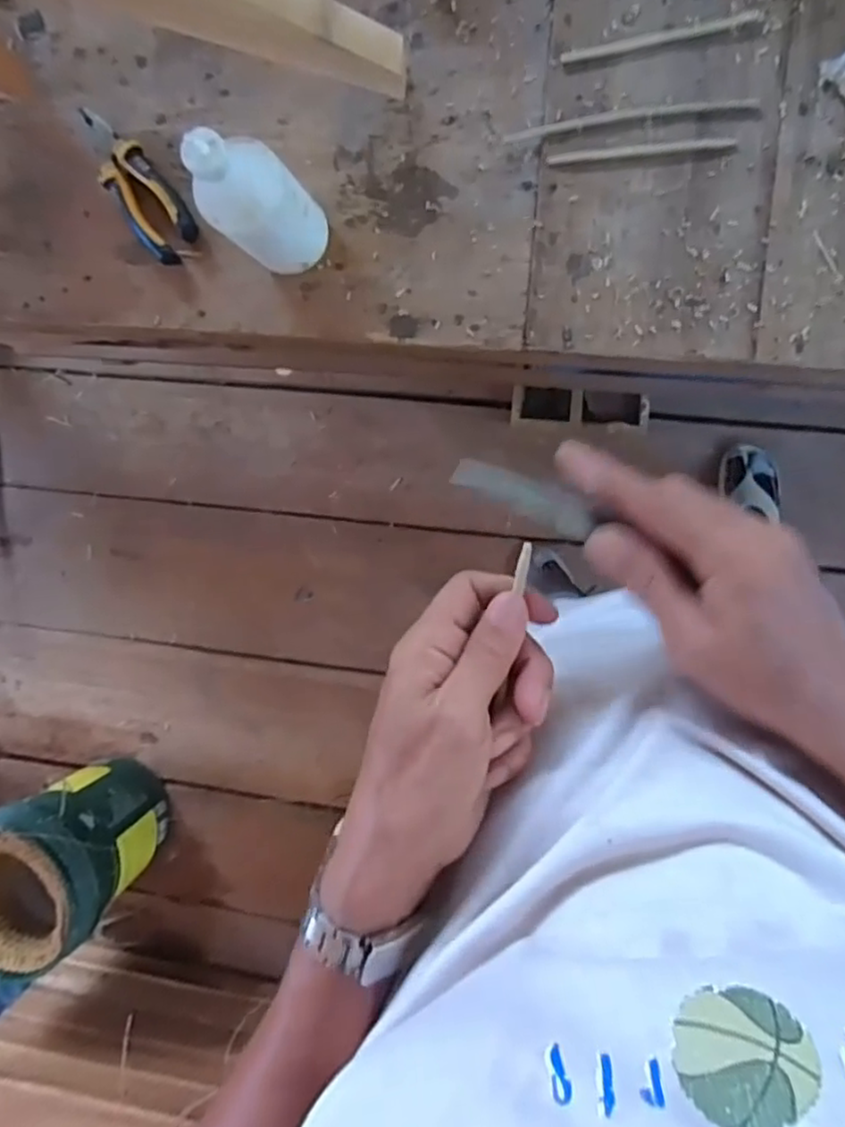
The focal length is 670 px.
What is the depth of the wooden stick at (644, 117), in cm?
56.9
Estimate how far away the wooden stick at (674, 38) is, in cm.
56.7
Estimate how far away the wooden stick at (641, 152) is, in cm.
57.3
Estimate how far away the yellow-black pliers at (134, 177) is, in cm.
62.3
